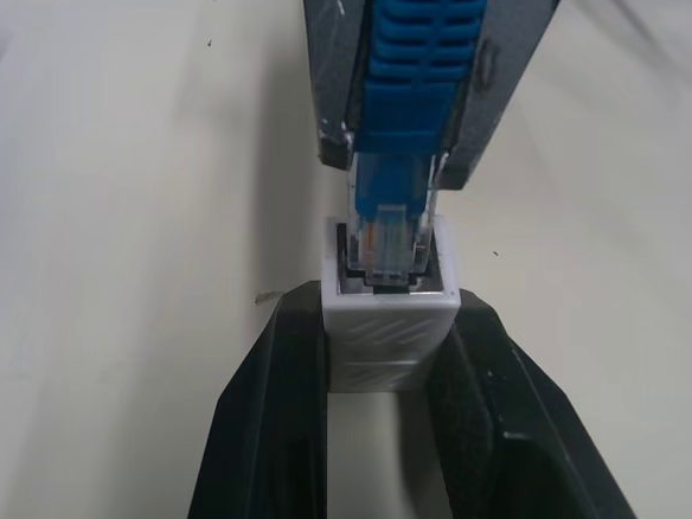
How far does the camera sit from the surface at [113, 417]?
Approx. 90 millimeters

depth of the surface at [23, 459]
Approx. 85 millimeters

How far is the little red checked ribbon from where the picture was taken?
I can't spot any little red checked ribbon.

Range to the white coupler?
Approx. 74 millimeters

